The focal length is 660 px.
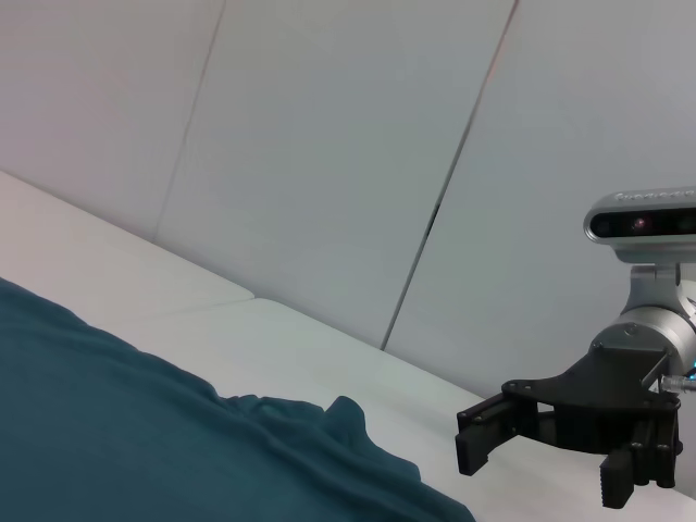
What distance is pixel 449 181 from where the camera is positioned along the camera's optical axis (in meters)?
0.851

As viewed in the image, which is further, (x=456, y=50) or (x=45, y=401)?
(x=456, y=50)

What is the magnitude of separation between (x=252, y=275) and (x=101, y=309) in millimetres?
308

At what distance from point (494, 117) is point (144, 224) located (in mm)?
538

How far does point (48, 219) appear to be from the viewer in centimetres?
91.6

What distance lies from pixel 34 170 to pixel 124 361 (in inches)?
25.76

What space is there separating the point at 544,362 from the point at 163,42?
70.1cm

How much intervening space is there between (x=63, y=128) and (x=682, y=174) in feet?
2.896

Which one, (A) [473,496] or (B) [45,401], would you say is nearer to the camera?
(B) [45,401]

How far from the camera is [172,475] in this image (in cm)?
42.1

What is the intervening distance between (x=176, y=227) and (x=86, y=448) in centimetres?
60.4

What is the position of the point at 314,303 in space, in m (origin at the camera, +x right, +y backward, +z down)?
(-0.037, -0.923, 0.054)

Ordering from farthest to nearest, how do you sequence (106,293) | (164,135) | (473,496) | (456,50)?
1. (164,135)
2. (456,50)
3. (106,293)
4. (473,496)

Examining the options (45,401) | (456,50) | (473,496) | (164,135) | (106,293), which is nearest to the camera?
(45,401)

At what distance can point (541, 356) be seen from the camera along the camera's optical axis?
825mm

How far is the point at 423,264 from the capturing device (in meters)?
0.868

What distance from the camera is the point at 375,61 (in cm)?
87.6

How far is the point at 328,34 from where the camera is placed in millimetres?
896

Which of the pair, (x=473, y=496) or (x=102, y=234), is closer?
(x=473, y=496)

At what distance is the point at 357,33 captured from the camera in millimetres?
883

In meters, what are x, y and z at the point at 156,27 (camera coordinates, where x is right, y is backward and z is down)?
(-0.273, -0.989, -0.352)

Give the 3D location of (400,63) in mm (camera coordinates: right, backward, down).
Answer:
(77, -864, -263)

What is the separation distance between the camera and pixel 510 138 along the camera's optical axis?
823 mm
